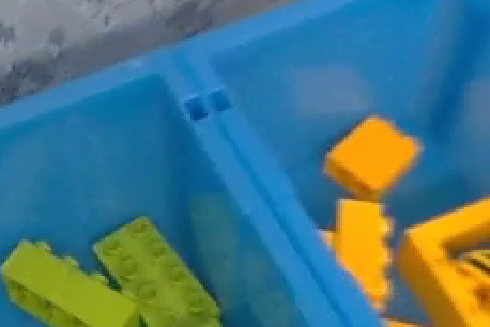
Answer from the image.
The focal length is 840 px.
Which direction should a lid resting on the lime green brick seen at (135, 255) be shifted in the image to cover the small orange brick seen at (373, 159) instead, left or right?
right

Suppose the small orange brick seen at (373, 159) stays put and the lime green brick seen at (135, 255) is blown away from it. Would the lime green brick seen at (135, 255) drift to the right in the photo?
no

